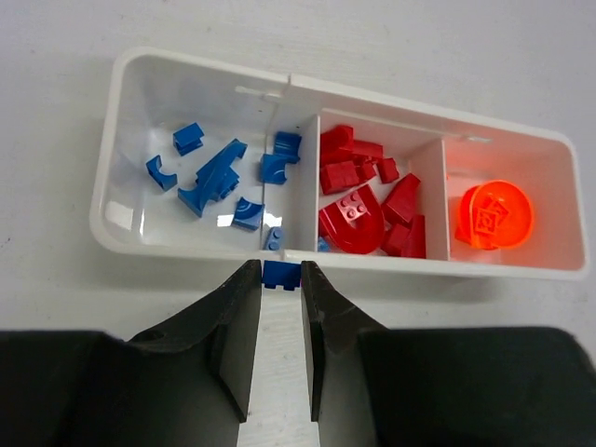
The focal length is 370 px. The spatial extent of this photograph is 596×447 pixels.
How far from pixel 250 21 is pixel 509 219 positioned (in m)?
0.231

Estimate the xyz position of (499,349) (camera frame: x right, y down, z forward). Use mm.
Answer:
(18, 11, 33)

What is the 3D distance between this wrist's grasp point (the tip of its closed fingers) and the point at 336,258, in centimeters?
3.6

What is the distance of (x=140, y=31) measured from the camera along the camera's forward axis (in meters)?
0.235

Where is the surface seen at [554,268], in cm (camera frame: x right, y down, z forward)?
(16.8, 2.6, 23.8)

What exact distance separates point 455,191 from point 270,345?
17.8 cm

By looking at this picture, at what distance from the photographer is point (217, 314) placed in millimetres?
89

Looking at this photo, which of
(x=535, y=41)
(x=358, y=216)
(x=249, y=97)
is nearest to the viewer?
(x=249, y=97)

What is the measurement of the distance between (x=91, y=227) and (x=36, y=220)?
0.074 meters

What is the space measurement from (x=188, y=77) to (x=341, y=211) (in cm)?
11.3

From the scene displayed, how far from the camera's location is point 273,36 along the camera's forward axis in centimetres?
26.3

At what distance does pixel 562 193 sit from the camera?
241mm

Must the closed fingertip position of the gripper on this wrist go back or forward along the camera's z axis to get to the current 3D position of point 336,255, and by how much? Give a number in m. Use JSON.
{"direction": "forward", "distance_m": 0.028}

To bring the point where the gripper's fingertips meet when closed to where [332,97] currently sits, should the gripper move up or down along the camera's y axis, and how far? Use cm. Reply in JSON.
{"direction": "up", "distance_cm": 8.8}

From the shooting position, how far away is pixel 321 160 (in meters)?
0.232

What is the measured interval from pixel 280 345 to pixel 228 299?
13.5cm

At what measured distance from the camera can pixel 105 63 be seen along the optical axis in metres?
0.224

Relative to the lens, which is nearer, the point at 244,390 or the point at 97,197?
the point at 244,390

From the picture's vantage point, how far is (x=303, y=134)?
0.234 metres

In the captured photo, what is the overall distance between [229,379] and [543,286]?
0.298m

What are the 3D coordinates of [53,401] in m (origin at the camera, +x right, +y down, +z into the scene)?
(-0.020, 0.014, 0.030)

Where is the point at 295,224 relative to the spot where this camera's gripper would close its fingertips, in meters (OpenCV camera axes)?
(0.003, -0.019, 0.079)

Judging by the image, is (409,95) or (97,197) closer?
(97,197)

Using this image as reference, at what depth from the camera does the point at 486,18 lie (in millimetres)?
332

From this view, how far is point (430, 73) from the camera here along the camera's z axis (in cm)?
30.0

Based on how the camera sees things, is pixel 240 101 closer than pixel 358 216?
Yes

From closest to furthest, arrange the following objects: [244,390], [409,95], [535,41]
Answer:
[244,390]
[409,95]
[535,41]
